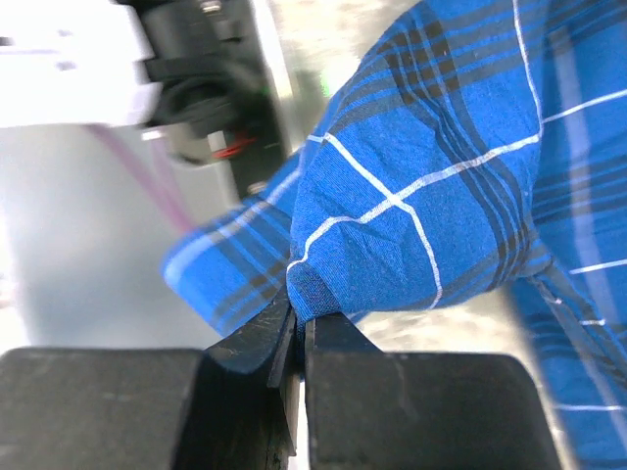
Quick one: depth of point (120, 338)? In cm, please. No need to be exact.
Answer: 47 centimeters.
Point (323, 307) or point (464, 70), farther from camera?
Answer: Point (464, 70).
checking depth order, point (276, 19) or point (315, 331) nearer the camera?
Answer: Point (315, 331).
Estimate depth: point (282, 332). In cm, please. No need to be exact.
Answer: 9 centimeters.
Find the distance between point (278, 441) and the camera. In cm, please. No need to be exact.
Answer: 7 centimeters.
